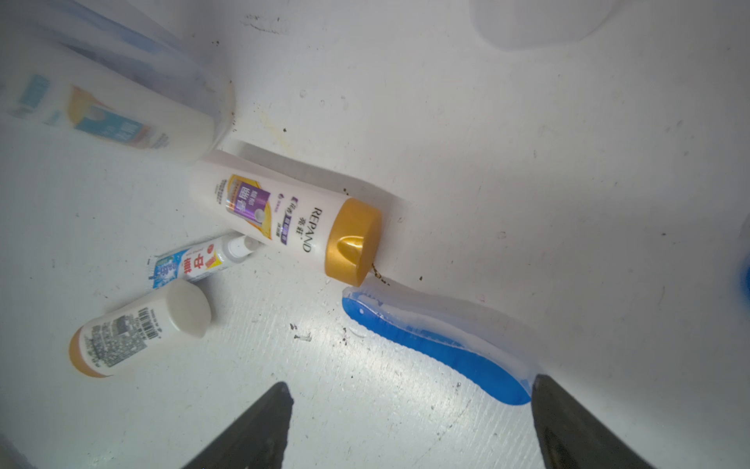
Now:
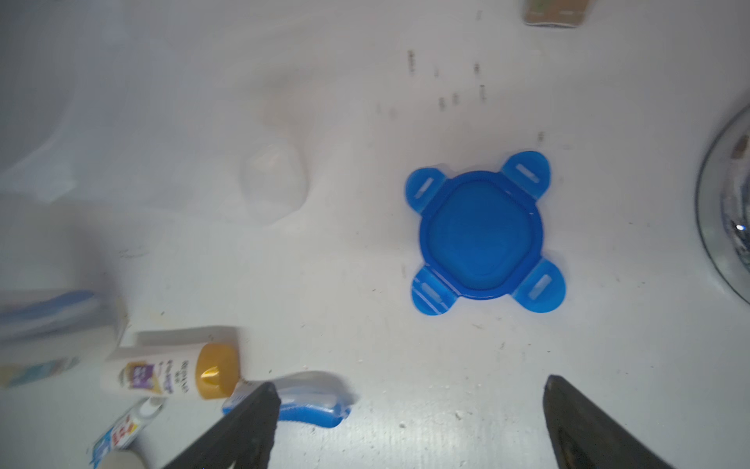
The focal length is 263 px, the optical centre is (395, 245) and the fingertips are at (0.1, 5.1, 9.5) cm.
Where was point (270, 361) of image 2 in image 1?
[425, 264]
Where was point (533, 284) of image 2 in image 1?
out of view
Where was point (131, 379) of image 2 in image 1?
[233, 199]
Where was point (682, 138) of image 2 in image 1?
out of view
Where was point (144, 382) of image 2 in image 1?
[250, 211]
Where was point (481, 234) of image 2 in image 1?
out of view
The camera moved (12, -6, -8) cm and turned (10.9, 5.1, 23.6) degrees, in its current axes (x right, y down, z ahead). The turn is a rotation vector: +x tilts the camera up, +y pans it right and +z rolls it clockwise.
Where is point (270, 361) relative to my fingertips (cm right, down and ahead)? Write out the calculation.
In image 1: (425, 264)
Lens distortion: small
Without the rotation = (425, 264) rotated by (-10.9, -5.1, -23.6) degrees = (418, 305)
Parallax in x = 418 - 270 = 148 px
Pixels from centre = 418 - 395 = 23 px
Depth = (focal length * move right - pixels from centre * move ahead) / parallax = (263 * 12 - 23 * (-8)) / 148 = (3156 - (-184)) / 148 = 3340 / 148 = 22.6 cm
Right of the camera ~ -10.9 cm
Down from the camera ~ 9.4 cm
Offset = (right, down, depth) - fingertips = (-10.9, 9.4, 22.6) - (0.1, 5.1, 9.5) = (-11.0, 4.3, 13.1) cm
Between the fingers? no
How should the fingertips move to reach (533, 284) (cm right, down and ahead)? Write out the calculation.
In image 1: out of view, so can't triangulate
Estimated depth ~ 17.9 cm
Right of the camera ~ 9.3 cm
Down from the camera ~ 2.5 cm
Offset = (right, down, depth) - fingertips = (9.3, 2.5, 17.9) - (0.1, 5.1, 9.5) = (9.2, -2.6, 8.4) cm
Between the fingers? no
